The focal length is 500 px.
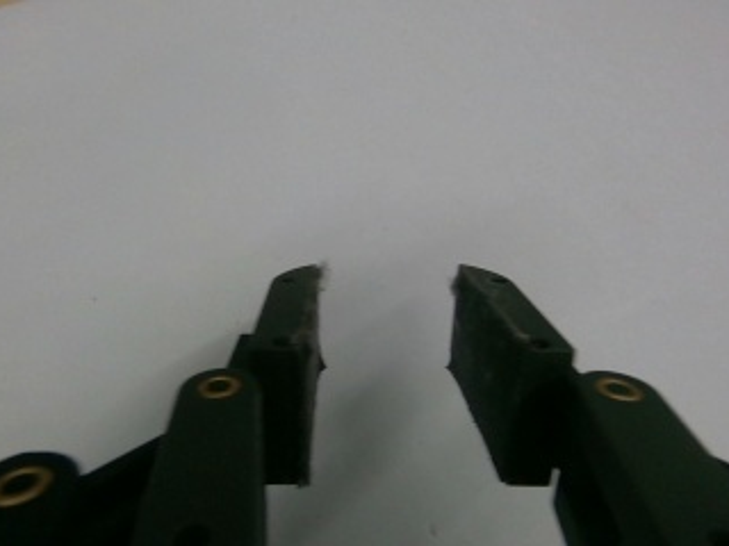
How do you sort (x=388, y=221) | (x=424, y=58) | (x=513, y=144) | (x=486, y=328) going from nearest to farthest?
(x=486, y=328)
(x=388, y=221)
(x=513, y=144)
(x=424, y=58)

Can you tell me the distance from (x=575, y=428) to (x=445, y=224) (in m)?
0.096

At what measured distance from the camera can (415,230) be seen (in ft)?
0.509

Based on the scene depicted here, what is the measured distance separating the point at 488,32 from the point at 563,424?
18.7 centimetres

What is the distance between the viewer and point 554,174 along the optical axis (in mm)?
171

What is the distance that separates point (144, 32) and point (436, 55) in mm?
119

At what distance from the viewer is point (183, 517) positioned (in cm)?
4.9

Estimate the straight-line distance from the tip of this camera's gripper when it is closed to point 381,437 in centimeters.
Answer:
3.4

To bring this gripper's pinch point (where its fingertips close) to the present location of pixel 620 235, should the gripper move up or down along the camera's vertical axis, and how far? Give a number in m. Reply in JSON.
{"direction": "up", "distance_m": 0.019}

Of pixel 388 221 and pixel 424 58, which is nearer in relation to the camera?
pixel 388 221

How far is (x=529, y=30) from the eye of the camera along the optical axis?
214mm

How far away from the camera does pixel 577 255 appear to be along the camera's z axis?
15.5 centimetres

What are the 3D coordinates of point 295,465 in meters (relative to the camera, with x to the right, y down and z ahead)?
(-0.011, 0.030, 0.077)

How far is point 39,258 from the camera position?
141 millimetres

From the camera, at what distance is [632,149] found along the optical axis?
180 mm

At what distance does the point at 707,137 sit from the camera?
0.186 meters

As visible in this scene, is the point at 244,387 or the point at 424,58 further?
the point at 424,58

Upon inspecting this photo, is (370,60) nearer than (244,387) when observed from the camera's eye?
No

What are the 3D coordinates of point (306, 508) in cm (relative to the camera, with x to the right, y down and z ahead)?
(-1.3, 5.4, 11.3)

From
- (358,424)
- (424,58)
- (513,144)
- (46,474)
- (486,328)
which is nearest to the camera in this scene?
(46,474)

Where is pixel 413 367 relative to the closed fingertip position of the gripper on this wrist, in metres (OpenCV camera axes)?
(0.008, 0.018, 0.018)

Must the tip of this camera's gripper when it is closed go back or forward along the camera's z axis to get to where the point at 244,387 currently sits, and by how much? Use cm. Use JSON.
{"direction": "back", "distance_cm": 4.5}

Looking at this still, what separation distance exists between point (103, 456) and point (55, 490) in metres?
0.068

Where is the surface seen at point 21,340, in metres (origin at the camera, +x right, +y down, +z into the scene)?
(-0.092, 0.018, 0.128)

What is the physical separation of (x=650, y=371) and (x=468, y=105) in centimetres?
11.0

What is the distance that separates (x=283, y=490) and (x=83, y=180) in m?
0.117

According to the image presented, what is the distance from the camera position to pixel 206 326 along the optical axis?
0.134 m
